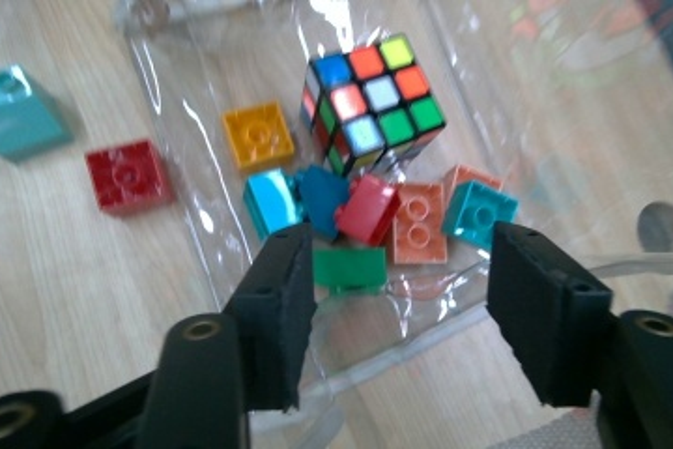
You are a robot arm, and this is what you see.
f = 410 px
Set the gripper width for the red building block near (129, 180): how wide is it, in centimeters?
3.4
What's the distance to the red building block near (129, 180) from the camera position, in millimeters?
209
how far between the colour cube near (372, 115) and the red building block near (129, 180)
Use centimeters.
13.0
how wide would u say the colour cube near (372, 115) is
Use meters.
0.071
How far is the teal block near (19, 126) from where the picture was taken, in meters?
0.201
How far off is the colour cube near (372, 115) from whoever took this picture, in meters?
0.202
